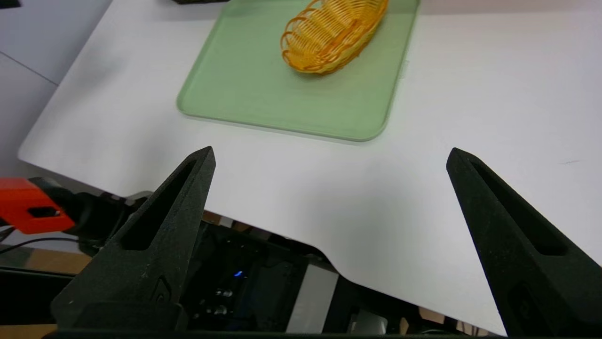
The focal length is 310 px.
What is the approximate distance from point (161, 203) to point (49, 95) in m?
0.92

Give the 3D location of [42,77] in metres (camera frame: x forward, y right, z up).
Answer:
(0.736, -0.636, 0.229)

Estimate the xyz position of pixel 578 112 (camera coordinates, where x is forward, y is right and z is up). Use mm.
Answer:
(328, 298, 64)

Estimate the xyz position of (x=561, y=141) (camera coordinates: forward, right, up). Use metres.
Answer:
(0.323, 0.276, 0.033)

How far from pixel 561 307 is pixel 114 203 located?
2.162ft

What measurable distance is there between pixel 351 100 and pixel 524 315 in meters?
0.38

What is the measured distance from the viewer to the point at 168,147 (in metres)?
0.53

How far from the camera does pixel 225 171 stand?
464 mm

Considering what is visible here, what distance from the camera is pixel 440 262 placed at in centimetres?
32.1

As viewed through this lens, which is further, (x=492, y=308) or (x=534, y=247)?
(x=492, y=308)

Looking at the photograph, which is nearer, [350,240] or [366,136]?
[350,240]

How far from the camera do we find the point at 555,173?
314mm

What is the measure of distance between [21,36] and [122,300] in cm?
92.8

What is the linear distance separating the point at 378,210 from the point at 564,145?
20.6cm

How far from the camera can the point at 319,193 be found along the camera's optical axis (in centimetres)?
39.8

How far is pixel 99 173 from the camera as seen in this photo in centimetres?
56.3

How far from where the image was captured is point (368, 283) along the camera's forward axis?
337 mm

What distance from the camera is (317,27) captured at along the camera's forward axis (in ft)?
1.54

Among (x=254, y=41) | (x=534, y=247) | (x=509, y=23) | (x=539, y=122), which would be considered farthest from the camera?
(x=254, y=41)

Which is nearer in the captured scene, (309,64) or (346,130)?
(346,130)

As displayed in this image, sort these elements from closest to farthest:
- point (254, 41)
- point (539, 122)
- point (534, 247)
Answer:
1. point (534, 247)
2. point (539, 122)
3. point (254, 41)

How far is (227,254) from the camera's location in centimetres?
51.1

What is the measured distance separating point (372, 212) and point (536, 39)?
0.969 ft
